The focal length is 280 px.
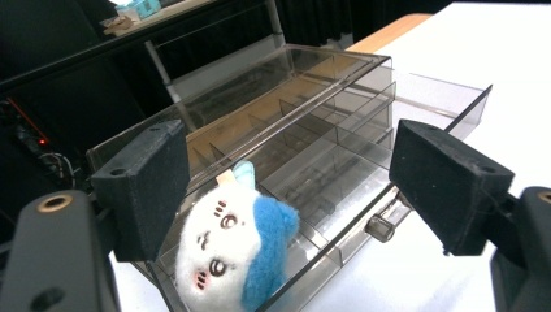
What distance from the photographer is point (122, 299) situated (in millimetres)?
234

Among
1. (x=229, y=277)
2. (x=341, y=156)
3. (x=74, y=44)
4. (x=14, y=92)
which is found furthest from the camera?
(x=74, y=44)

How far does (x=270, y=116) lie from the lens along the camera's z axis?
1.013 feet

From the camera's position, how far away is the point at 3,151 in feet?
3.75

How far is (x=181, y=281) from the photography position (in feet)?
0.42

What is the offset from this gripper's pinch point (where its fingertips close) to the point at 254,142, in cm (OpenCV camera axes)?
(-1.9, -0.5, 7.8)

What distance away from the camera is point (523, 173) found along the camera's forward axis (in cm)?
23.6

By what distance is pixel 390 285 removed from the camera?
0.20 m

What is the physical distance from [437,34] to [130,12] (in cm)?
102.9

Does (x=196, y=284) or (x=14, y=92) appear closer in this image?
(x=196, y=284)

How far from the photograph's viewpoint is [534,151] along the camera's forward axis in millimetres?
250

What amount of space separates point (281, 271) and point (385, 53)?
452 millimetres

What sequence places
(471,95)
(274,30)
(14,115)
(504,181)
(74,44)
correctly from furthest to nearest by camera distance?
(274,30) → (14,115) → (74,44) → (471,95) → (504,181)

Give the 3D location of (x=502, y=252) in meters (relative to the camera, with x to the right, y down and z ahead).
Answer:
(0.056, 0.024, 0.069)

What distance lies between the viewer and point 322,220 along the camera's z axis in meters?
0.24

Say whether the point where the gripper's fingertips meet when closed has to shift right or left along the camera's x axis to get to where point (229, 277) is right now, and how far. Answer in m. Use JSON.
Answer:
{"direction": "left", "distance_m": 0.025}

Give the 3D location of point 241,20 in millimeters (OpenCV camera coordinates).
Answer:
(-211, -827, 1705)

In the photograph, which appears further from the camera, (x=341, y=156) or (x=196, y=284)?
(x=341, y=156)

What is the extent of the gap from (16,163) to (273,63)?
1.40m

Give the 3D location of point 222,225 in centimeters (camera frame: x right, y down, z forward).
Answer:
(-2.5, 3.3, 13.3)

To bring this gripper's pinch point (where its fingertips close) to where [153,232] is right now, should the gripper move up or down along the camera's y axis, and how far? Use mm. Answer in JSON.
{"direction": "down", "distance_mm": 26}

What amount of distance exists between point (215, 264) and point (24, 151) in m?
1.54

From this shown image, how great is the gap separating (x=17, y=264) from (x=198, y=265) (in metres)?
0.08

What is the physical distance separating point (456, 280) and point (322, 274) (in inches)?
4.49

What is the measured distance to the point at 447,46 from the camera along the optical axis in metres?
0.44

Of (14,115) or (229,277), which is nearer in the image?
(229,277)

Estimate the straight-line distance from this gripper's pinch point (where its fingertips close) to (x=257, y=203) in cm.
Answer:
4.6
